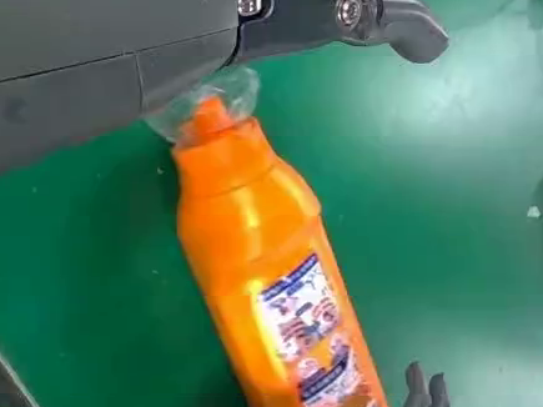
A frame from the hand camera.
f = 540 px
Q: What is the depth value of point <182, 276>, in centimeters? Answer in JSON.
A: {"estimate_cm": 34.7}
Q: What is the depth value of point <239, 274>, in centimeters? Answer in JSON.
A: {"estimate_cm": 30.3}
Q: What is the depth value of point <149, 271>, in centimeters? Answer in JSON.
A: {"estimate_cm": 33.0}
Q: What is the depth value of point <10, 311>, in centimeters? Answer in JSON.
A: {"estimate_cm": 27.5}
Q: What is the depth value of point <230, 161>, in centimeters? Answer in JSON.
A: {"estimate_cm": 29.0}
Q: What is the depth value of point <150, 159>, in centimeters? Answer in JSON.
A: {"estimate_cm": 32.4}
